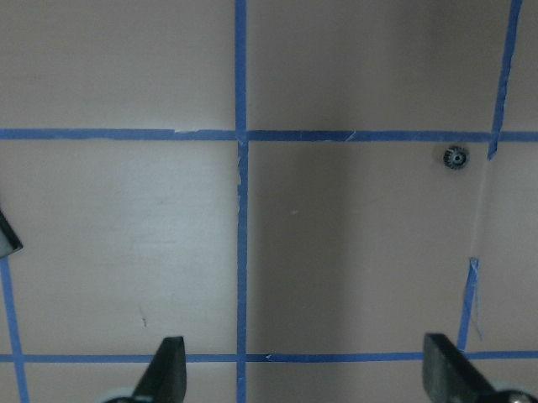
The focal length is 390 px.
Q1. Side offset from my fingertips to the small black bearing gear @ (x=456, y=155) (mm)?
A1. right 165

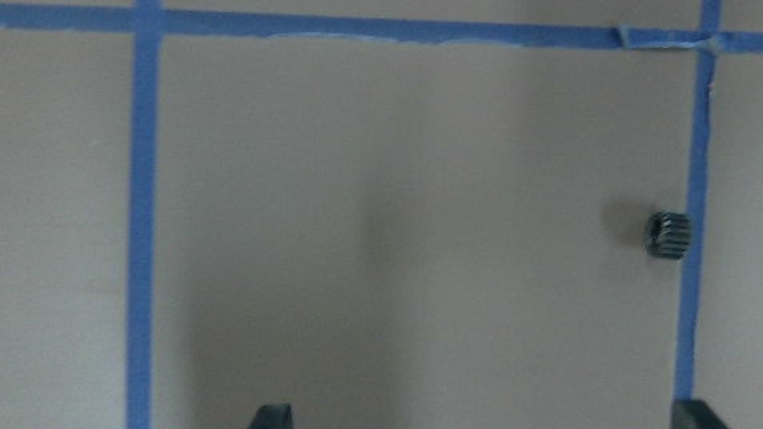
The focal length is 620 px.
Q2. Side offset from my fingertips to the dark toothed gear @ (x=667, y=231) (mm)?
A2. right 96

